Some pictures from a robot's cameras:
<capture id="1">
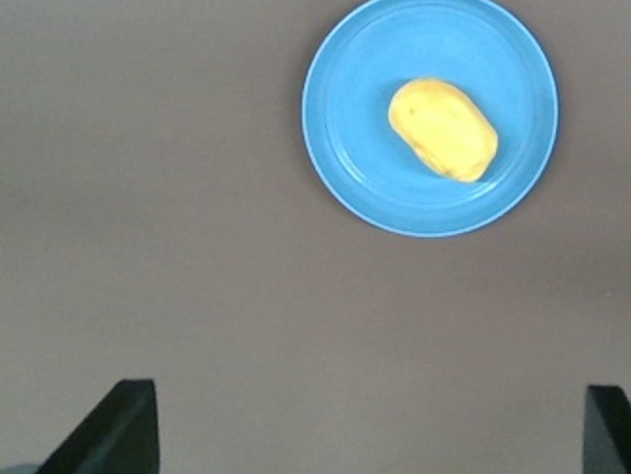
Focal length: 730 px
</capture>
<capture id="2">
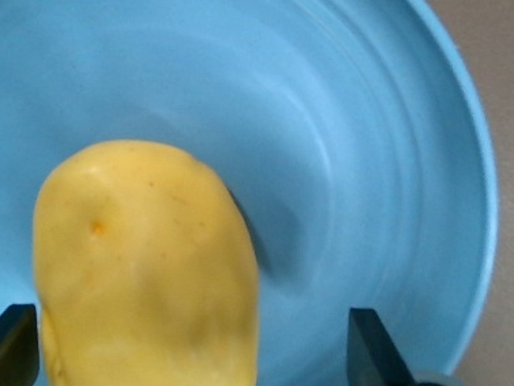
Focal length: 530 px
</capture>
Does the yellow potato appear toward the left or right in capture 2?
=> Left.
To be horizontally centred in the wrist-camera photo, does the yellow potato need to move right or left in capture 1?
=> Left.
